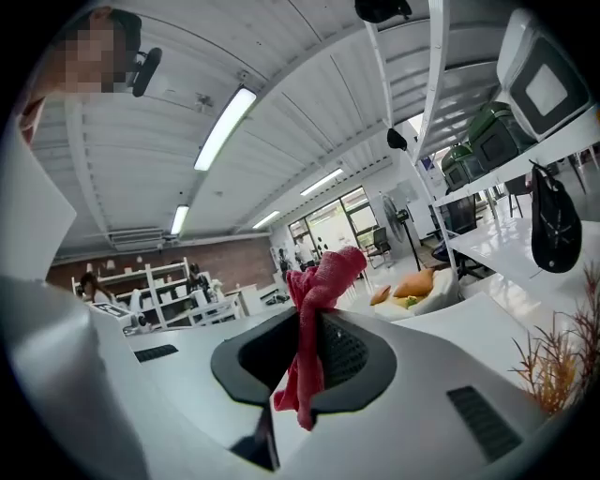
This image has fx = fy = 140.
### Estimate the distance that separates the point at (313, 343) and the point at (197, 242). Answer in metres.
4.9

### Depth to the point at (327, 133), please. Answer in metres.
2.3

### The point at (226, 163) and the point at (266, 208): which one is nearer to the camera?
point at (226, 163)

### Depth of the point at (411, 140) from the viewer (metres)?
3.3

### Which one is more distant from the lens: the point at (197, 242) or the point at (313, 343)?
point at (197, 242)

